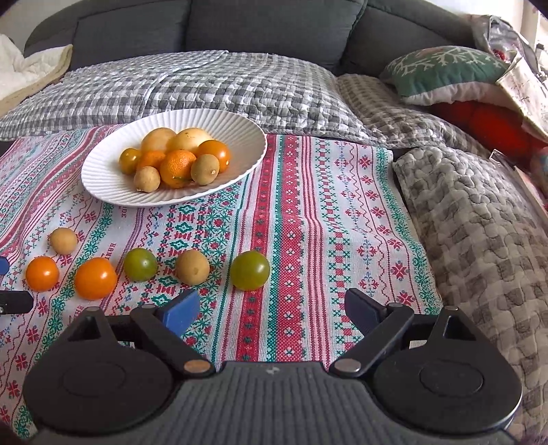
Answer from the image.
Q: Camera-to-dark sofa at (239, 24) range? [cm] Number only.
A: 62.4
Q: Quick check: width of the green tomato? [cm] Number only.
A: 3.0
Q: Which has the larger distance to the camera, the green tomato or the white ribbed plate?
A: white ribbed plate
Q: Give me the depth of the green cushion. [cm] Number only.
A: 31.4
